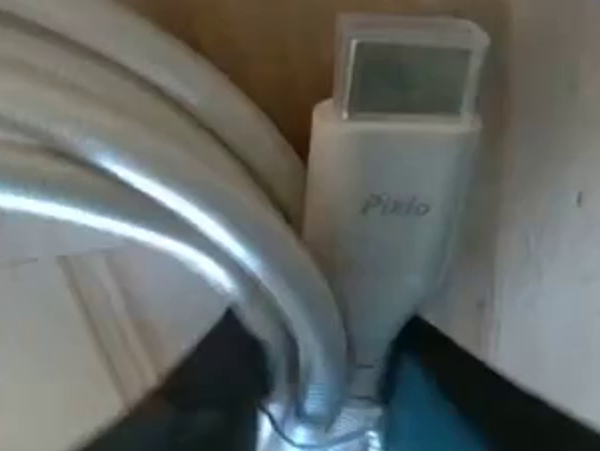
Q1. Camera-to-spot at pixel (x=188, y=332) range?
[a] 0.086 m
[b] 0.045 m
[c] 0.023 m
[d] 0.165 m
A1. [a]

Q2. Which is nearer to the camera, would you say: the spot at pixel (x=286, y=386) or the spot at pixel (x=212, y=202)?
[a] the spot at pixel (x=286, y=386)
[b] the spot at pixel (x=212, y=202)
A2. [b]

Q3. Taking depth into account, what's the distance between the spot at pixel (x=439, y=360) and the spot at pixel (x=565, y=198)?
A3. 0.025 m

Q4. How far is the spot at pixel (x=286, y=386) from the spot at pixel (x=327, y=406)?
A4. 0.006 m

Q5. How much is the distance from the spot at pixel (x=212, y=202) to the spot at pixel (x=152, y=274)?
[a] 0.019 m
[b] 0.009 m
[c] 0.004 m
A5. [a]

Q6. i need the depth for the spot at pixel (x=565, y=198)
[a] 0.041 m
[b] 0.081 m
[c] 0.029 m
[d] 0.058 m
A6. [b]

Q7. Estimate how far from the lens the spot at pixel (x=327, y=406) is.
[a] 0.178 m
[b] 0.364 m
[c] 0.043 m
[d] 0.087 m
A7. [d]

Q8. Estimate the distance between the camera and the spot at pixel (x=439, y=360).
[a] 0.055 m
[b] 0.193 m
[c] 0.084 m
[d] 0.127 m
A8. [c]

